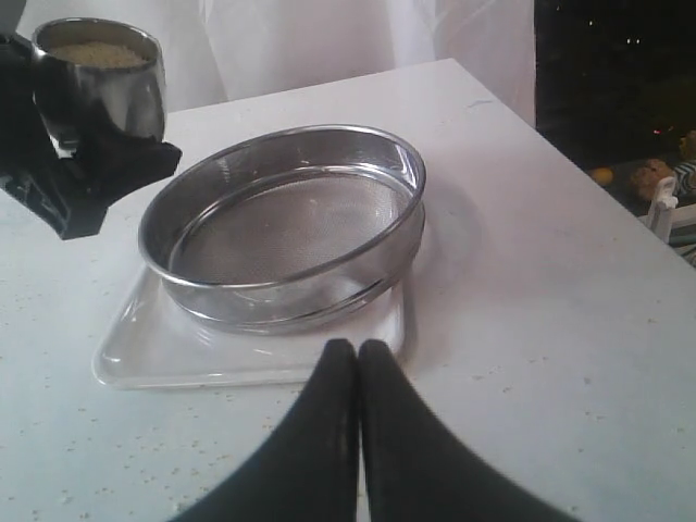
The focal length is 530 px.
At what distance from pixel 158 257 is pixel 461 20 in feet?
1.681

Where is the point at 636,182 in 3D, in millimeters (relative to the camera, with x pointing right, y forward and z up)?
(711, 1326, 139)

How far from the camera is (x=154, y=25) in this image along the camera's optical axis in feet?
2.148

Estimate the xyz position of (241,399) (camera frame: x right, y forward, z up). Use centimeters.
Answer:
(-6.2, 31.6, -9.5)

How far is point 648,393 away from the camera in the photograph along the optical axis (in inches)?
11.21

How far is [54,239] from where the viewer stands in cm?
47.7

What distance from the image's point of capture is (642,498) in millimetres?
243

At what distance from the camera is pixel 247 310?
321 millimetres

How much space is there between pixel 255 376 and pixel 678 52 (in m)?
1.874

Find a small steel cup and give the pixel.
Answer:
(100,82)

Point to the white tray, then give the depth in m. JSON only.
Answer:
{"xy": [140, 353], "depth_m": 0.355}

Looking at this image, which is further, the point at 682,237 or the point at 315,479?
the point at 682,237

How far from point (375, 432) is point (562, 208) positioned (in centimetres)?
37.6

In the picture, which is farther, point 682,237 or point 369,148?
point 682,237

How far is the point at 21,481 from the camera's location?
0.956 ft

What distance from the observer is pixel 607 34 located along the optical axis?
69.84 inches

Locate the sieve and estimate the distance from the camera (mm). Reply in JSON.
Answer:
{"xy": [283, 228], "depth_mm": 442}

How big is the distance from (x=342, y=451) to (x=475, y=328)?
273 millimetres

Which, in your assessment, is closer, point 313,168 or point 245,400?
point 245,400

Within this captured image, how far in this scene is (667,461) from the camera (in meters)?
0.255
